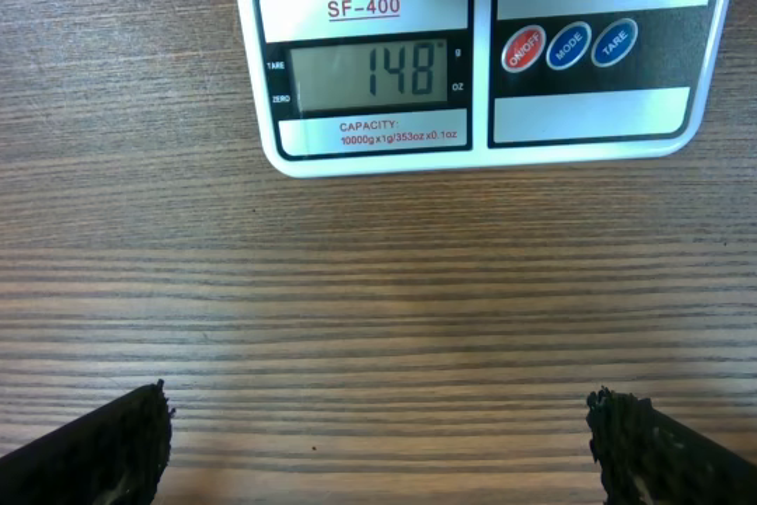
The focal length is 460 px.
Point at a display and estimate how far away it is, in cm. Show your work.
Position in the image: (359, 76)
Opposite edges: (293, 80), (446, 70)
Size in the image = sqrt((446 - 293)^2 + (80 - 70)^2) = 153 px
Real size: about 5.0 cm
Depth = focal length * real size / size in the image = 460 * 5.0 / 153 = 15.0 cm
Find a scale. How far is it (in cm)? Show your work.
Position in the image: (407, 84)
Opposite edges: (253, 89), (708, 89)
Size in the image = 708 - 253 = 455 px
Real size: about 15.3 cm
Depth = focal length * real size / size in the image = 460 * 15.3 / 455 = 15.5 cm
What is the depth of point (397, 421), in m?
0.215
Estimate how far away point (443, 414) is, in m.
0.213
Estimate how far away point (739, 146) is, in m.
0.173
